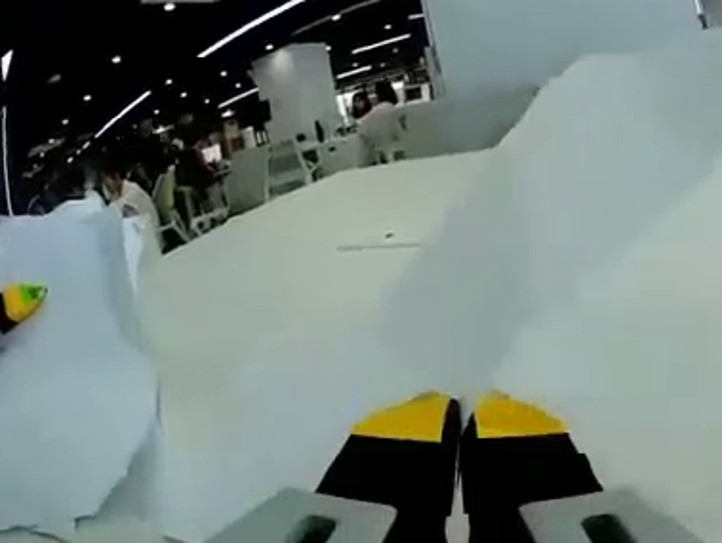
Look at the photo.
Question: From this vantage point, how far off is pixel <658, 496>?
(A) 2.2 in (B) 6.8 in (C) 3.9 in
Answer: C

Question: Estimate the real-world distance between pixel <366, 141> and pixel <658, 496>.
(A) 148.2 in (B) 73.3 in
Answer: A

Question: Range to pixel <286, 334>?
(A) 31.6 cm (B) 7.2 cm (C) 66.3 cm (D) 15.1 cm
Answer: A

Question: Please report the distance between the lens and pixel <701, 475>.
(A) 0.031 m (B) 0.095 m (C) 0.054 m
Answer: B

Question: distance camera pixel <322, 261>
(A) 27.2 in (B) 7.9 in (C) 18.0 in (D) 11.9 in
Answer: C

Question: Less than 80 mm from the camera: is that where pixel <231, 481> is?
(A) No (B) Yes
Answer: A

